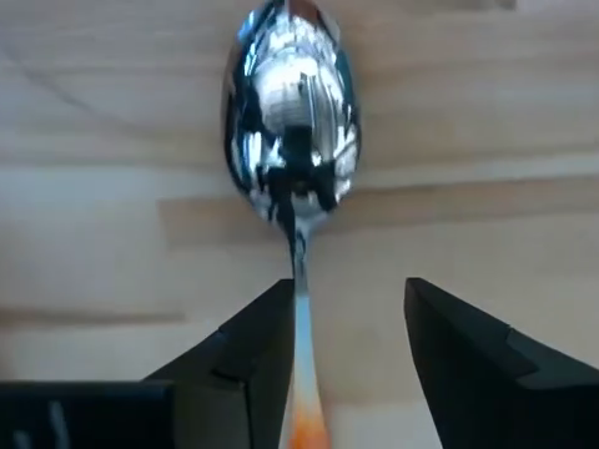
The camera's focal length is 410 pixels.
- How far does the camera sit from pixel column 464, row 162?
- 11.4 cm
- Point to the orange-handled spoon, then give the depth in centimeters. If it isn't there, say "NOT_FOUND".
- column 291, row 100, 9.3 cm
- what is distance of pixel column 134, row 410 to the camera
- 3.5 cm
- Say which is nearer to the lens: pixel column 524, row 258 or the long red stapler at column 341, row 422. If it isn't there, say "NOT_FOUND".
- NOT_FOUND
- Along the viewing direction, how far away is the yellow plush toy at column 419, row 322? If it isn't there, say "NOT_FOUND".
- NOT_FOUND
